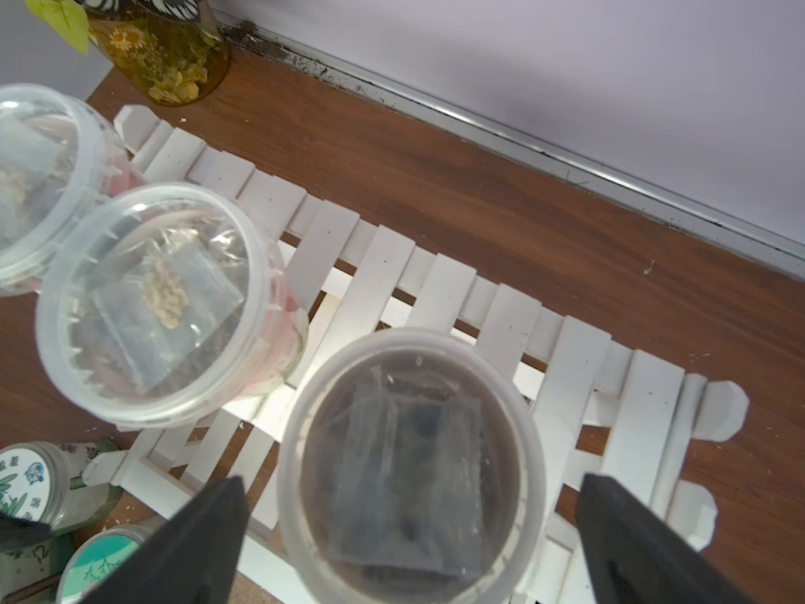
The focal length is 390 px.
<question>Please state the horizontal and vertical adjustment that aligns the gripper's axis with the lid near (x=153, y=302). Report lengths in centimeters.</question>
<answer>You'd move 7.9 cm to the left and 2.9 cm up.</answer>
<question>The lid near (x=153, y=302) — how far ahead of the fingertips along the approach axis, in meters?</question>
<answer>Around 0.040 m forward.</answer>
